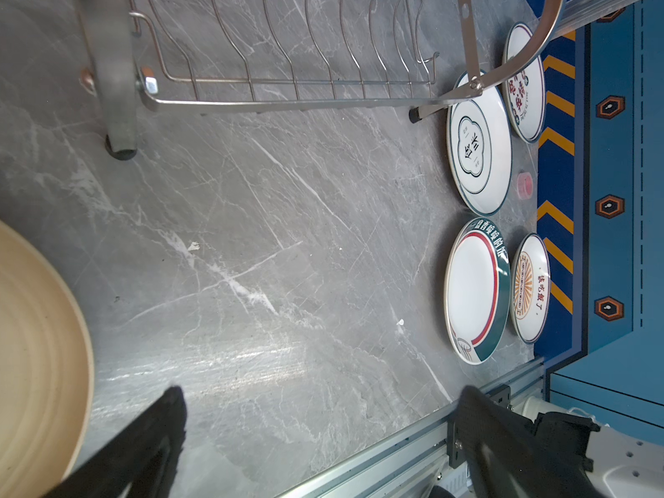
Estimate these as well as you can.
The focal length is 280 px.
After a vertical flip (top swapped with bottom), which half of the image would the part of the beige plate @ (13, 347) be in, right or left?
left
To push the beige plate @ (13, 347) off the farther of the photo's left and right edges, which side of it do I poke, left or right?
left
